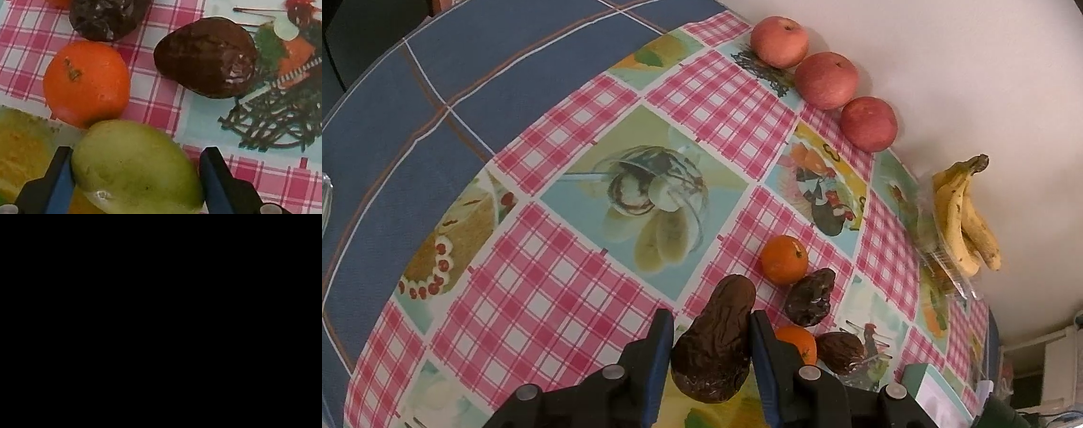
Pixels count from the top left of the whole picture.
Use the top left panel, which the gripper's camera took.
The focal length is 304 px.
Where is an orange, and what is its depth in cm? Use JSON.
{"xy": [86, 82], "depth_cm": 12.0}
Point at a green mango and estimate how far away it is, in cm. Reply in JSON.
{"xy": [137, 172], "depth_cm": 10.0}
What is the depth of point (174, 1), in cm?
15.8
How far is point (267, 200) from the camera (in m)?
0.117
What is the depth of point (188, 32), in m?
0.123
